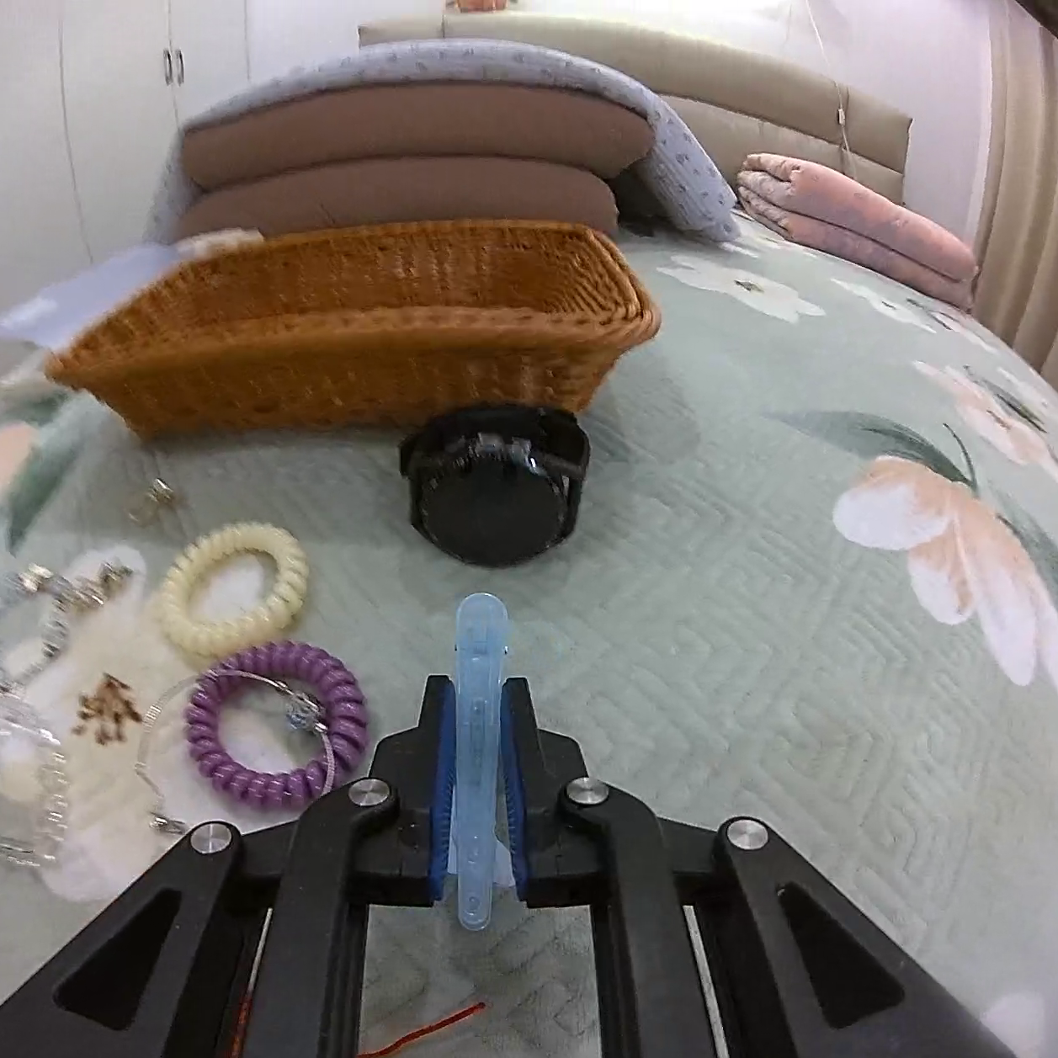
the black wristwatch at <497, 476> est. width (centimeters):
5
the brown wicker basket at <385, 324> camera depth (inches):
6
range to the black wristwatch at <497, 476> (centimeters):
15
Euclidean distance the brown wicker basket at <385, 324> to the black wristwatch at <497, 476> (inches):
3
